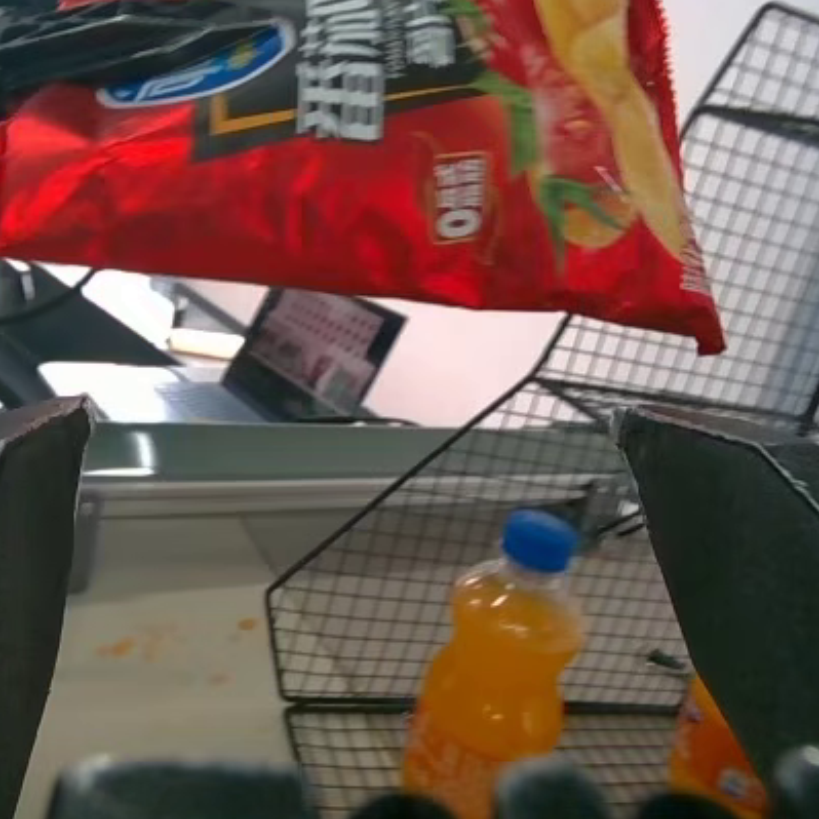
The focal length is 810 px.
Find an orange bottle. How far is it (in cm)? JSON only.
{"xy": [458, 735], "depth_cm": 32.3}
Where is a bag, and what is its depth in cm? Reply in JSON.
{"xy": [446, 130], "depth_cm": 21.7}
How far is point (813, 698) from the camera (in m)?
0.069
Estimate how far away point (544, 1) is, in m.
0.232
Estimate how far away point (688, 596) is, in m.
0.087
